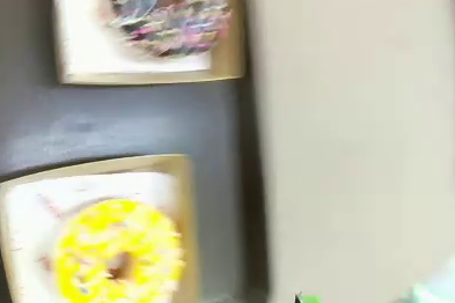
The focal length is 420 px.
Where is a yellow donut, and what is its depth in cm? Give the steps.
Location: (119, 250)
Edge pixels: (54, 264), (182, 258)
Size in pixels = √((182 − 54)² + (264 − 258)²) = 128 px
True size ≈ 9.4 cm
Distance = focal length × true size / size in pixels = 420 × 9.4 / 128 = 30.8 cm
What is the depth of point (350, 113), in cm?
42.0
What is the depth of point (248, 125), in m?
0.353
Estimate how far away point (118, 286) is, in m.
0.291
